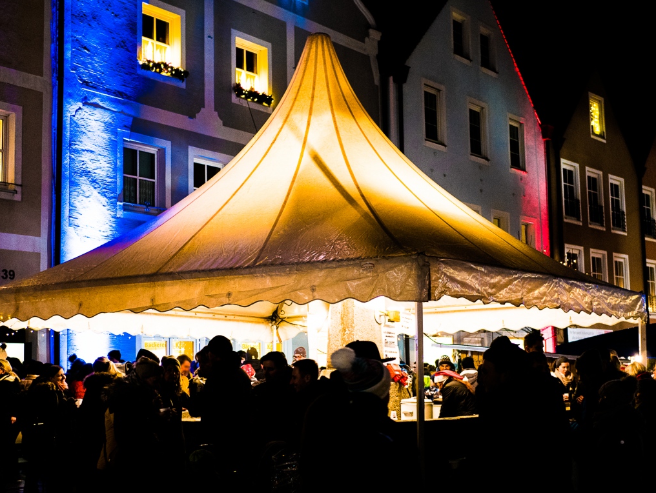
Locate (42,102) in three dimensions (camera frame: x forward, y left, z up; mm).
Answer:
(15316, 5250, 2658)

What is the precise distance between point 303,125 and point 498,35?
18650 mm

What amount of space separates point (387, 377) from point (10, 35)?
13.0 metres

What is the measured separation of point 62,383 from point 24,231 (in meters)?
5.16

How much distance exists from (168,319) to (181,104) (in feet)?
22.5

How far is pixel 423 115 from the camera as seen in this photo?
2300cm

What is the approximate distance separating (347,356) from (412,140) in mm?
18733

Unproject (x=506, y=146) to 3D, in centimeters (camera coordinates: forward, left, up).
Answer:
(2621, -560, 313)

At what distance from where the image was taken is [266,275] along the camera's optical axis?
721cm

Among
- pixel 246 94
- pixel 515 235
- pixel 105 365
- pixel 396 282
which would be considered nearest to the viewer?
pixel 396 282

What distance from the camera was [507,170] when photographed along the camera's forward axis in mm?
26120

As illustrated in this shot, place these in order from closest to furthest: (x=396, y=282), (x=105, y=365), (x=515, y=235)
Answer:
(x=396, y=282)
(x=105, y=365)
(x=515, y=235)

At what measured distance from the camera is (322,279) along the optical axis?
703cm

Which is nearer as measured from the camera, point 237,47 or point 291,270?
point 291,270

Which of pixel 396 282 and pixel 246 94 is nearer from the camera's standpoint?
pixel 396 282

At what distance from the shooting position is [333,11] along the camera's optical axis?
21198 mm

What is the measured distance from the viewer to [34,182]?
49.2 feet

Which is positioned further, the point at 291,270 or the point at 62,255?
the point at 62,255

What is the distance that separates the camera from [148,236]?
29.3 ft

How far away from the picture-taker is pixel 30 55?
49.7ft

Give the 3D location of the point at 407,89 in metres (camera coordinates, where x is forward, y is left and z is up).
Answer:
(22.50, -2.13, 4.24)

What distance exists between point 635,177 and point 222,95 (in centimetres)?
1938

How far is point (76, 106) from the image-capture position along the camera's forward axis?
617 inches
